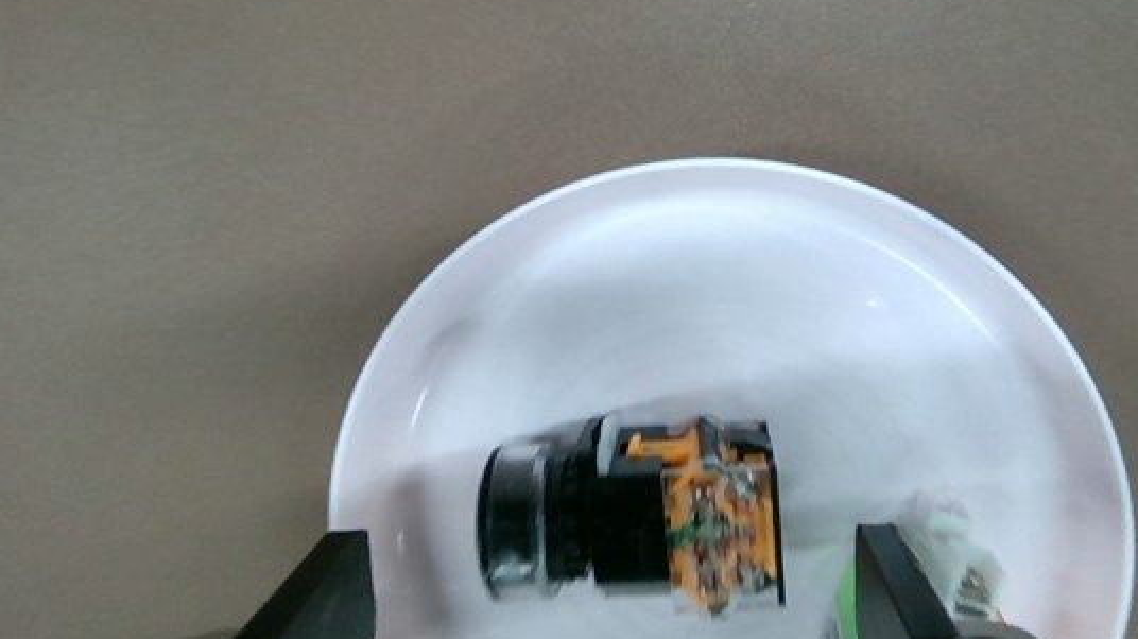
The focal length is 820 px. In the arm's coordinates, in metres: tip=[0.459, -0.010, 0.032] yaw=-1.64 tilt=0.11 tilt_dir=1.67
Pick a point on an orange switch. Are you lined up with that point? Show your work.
Orange switch: at (633, 510)
Spot straight below the gripper: (628, 496)
Gap right in the picture: about 0.001 m
Gap up in the picture: about -0.003 m
Picture right, in the arm's axes = (cos(yaw), sin(yaw)) = (cos(-1.64), sin(-1.64)) = (-0.069, -0.998)
Picture up, in the arm's axes = (-sin(yaw), cos(yaw)) = (0.998, -0.069)
Move = gap right * picture right + gap up * picture up = 0.001 * (-0.069, -0.998) + (-0.003) * (0.998, -0.069) = (-0.003, -0.001) m
New position = tip + move = (0.459, -0.010) + (-0.003, -0.001) = (0.456, -0.011) m
Length of the move = sqrt((-0.003)^2 + (-0.001)^2) = 0.003 m
Lined up (within 0.02 m)? 0.003 < 0.02, so yes
